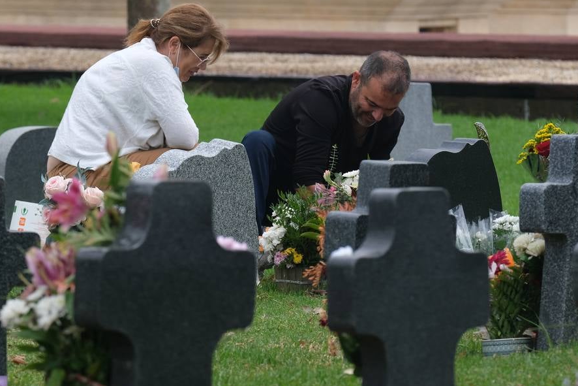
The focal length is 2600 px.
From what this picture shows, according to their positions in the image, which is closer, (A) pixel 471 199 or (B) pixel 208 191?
(B) pixel 208 191

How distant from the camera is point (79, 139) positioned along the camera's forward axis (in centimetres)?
1314

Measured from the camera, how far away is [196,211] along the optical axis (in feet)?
23.0

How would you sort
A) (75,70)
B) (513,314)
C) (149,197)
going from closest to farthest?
(149,197) < (513,314) < (75,70)

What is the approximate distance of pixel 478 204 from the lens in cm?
1405

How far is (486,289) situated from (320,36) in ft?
88.5

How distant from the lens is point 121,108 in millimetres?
13147

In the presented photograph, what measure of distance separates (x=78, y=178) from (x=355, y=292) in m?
4.68

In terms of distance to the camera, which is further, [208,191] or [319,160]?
[319,160]

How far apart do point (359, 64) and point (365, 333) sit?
82.4ft

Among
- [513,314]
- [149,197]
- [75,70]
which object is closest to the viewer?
[149,197]

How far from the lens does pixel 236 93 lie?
102 ft

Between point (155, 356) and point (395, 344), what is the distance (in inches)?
29.0

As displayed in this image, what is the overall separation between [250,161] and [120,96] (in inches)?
69.9

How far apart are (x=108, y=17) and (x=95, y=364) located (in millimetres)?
35747

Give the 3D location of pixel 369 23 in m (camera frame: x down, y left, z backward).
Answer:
(-2.62, -1.24, -40.03)

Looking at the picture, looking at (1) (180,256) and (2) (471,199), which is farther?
(2) (471,199)

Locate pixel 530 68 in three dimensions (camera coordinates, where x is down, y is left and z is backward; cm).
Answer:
(-154, -300, -3217)

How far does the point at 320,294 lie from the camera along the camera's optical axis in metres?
13.7

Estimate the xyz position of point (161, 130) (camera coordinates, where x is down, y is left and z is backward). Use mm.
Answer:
(-319, 657, -13387)

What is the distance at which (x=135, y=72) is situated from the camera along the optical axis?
13017 mm

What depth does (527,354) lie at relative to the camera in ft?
34.7

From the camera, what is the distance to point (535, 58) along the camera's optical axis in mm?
33984
